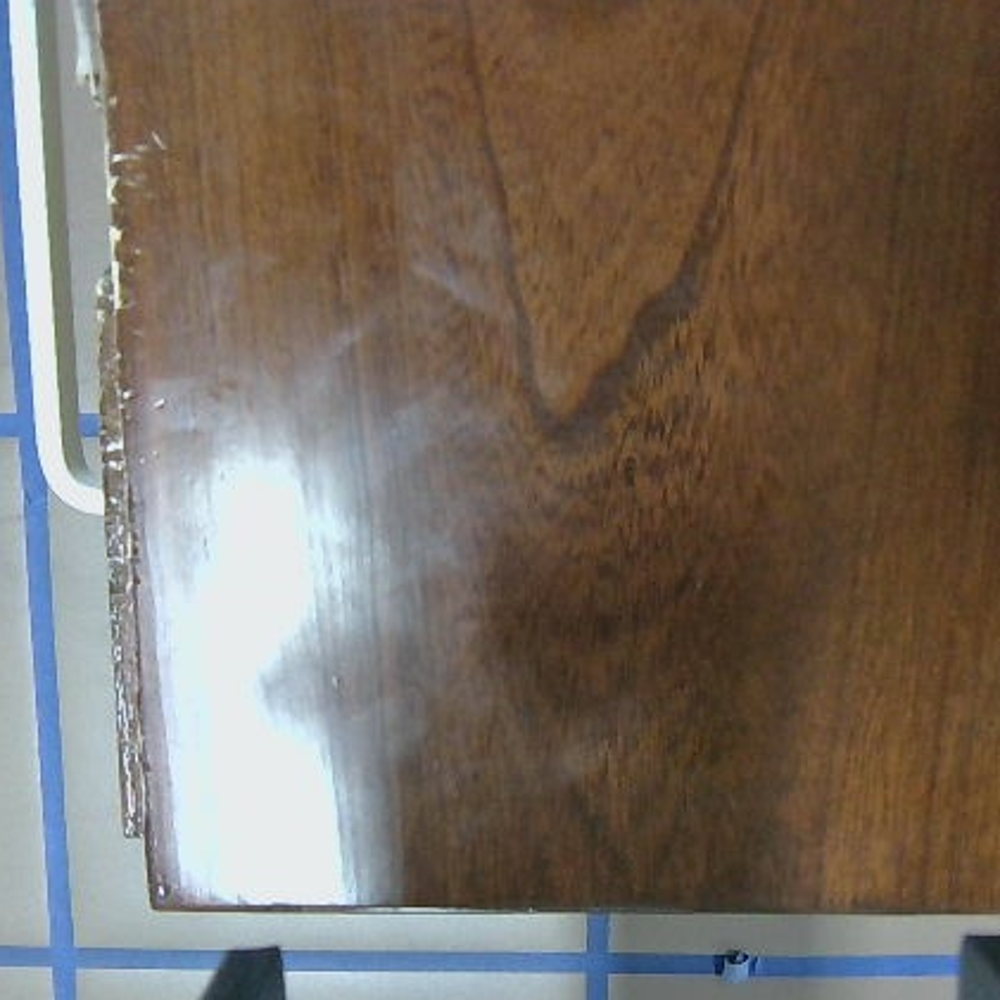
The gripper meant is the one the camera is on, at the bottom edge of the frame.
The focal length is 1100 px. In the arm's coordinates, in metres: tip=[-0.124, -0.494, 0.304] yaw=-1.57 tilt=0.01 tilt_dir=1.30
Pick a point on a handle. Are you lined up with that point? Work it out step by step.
Handle: pixel (72, 476)
Spot straight below the gripper: (588, 767)
Error right in the image ≈ -0.140 m
Error up in the image ≈ 0.070 m
Image right, in the arm's axes = (cos(yaw), sin(yaw)) = (cos(-1.57), sin(-1.57)) = (0.001, -1.000)
Image up, in the arm's axes = (-sin(yaw), cos(yaw)) = (1.000, 0.001)
Move = error right × image right + error up × image up = -0.140 × (0.001, -1.000) + 0.070 × (1.000, 0.001) = (0.070, 0.140) m
New position = tip + move = (-0.124, -0.494) + (0.070, 0.140) = (-0.054, -0.354) m
Distance to move = √(0.070² + 0.140²) = 0.157 m
Lined up (within 0.02 m)? 0.157 ≥ 0.02, so no
